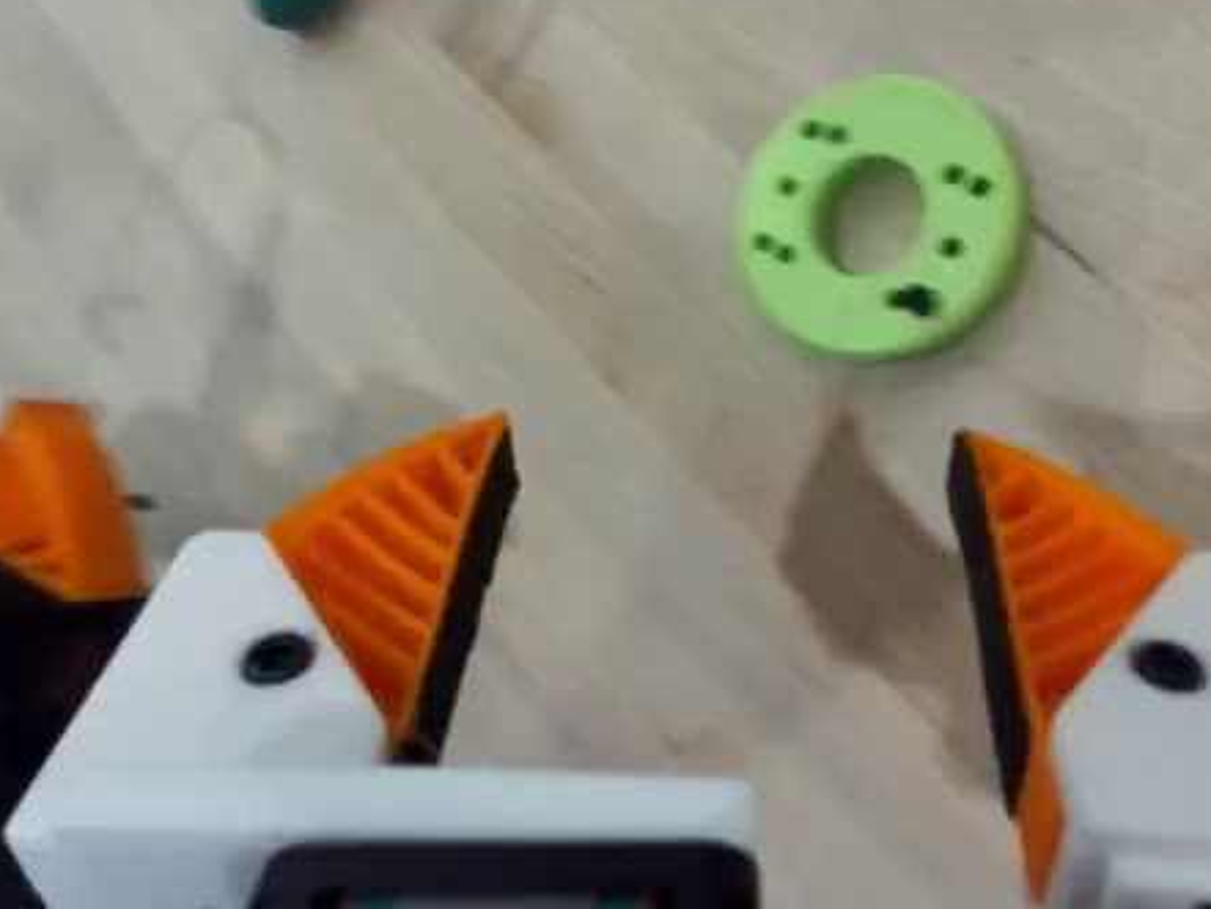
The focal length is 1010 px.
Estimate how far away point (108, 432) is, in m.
0.497
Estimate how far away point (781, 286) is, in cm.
32.3
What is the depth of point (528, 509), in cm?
38.6
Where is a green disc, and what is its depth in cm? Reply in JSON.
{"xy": [871, 317], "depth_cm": 31.0}
